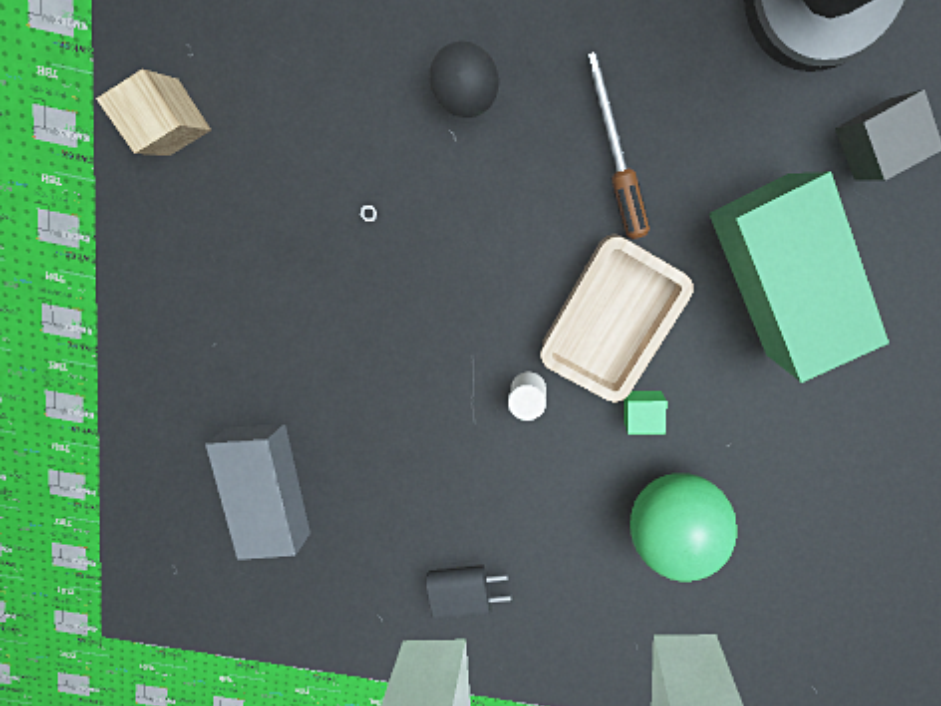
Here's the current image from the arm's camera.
> What is the projected distance from the fingertips to the spot at pixel <202, 409> along the approach direction?
[a] 949 mm
[b] 294 mm
[c] 434 mm
[d] 642 mm
b
> from the fingertips, is the ball at <463, 78> under 600 mm away
[a] Yes
[b] No
a
> What move in the gripper's own frame would carry the fingertips to the screwdriver?
[a] right: 42 mm; down: 114 mm; forward: 275 mm
[b] left: 42 mm; up: 114 mm; forward: 275 mm
[c] left: 42 mm; down: 114 mm; forward: 275 mm
[d] right: 42 mm; up: 114 mm; forward: 275 mm
d
> What direction, left or right, puts the gripper in line with the cylinder?
[a] left
[b] right
a
> Is the plug leftwards compared to the claw?
[a] Yes
[b] No
a
> How far forward is the tray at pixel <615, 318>, measured from the fingertips along where the gripper points?
[a] 198 mm
[b] 92 mm
[c] 290 mm
[d] 135 mm
c
> Please estimate the fingertips' distance from the block at <644, 413>.
[a] 106 mm
[b] 174 mm
[c] 283 mm
c
